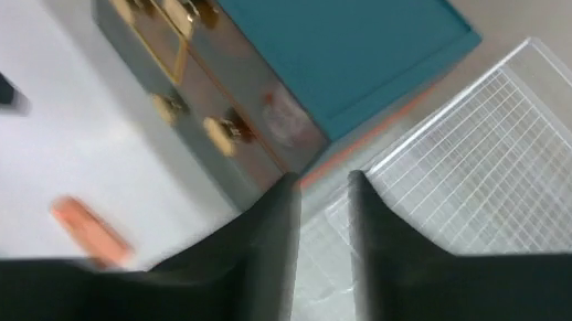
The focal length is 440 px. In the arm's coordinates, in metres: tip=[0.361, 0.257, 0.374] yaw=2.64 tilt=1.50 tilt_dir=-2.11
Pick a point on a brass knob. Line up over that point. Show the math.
Brass knob: at (169, 107)
Where the gripper would land: (244, 275)
Offset right in the picture ~ -0.067 m
Offset up in the picture ~ 0.214 m
Picture right, in the arm's axes = (cos(yaw), sin(yaw)) = (cos(2.64), sin(2.64)) = (-0.877, 0.481)
Picture up, in the arm's axes = (-sin(yaw), cos(yaw)) = (-0.481, -0.877)
Move = offset right * picture right + offset up * picture up = -0.067 * (-0.877, 0.481) + 0.214 * (-0.481, -0.877) = (-0.044, -0.220) m
Target = tip + move = (0.361, 0.257) + (-0.044, -0.220) = (0.317, 0.037) m
Length of the move = sqrt((-0.044)**2 + (-0.220)**2) = 0.224 m
Already lined up (within 0.02 m)? 0.224 >= 0.02, so no
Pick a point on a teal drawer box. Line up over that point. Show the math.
Teal drawer box: at (311, 22)
Where the gripper would land: (244, 275)
Offset right in the picture ~ 0.029 m
Offset up in the picture ~ 0.204 m
Picture right, in the arm's axes = (cos(yaw), sin(yaw)) = (cos(2.64), sin(2.64)) = (-0.877, 0.481)
Picture up, in the arm's axes = (-sin(yaw), cos(yaw)) = (-0.481, -0.877)
Move = offset right * picture right + offset up * picture up = 0.029 * (-0.877, 0.481) + 0.204 * (-0.481, -0.877) = (-0.124, -0.165) m
Target = tip + move = (0.361, 0.257) + (-0.124, -0.165) = (0.237, 0.092) m
Length of the move = sqrt((-0.124)**2 + (-0.165)**2) = 0.206 m
Already lined up (within 0.02 m)? 0.206 >= 0.02, so no
